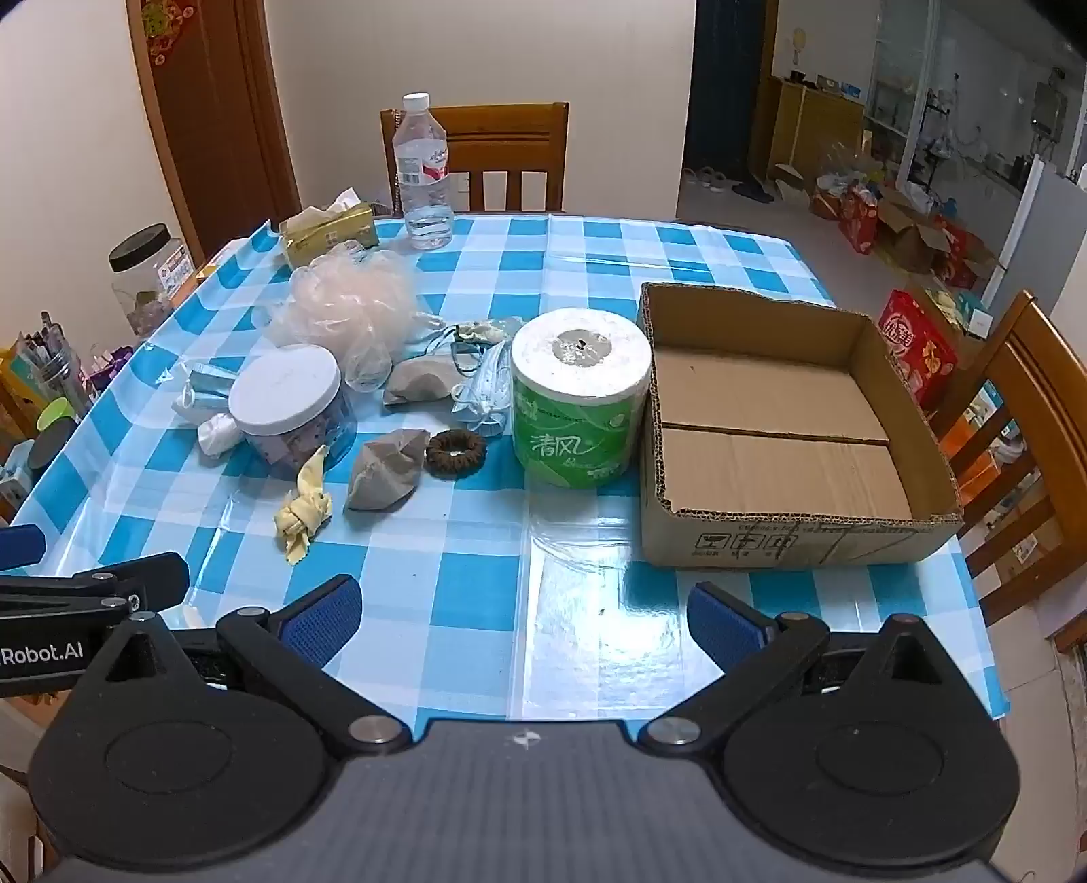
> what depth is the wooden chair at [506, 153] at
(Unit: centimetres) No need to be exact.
~91cm
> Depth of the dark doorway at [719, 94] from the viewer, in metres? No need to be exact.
~2.90m
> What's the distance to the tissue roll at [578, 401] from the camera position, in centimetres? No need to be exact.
~32cm
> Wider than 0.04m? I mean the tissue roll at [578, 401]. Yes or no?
yes
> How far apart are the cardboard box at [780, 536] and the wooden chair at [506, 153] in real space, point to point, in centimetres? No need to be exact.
~95cm
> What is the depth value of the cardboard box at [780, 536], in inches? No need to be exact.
~12in
